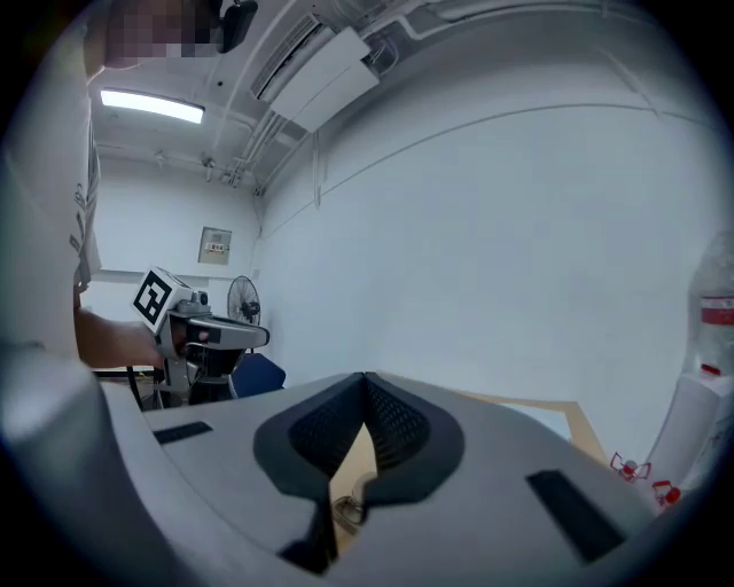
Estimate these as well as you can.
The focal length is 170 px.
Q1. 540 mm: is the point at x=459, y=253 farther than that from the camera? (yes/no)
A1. yes

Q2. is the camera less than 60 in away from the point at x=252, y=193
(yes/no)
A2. no

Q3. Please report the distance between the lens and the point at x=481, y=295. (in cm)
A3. approximately 66.1 cm

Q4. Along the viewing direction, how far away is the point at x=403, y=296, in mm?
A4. approximately 906 mm

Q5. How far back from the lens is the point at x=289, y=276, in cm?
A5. approximately 175.3 cm

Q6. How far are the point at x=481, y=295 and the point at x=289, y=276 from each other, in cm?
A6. approximately 171.3 cm

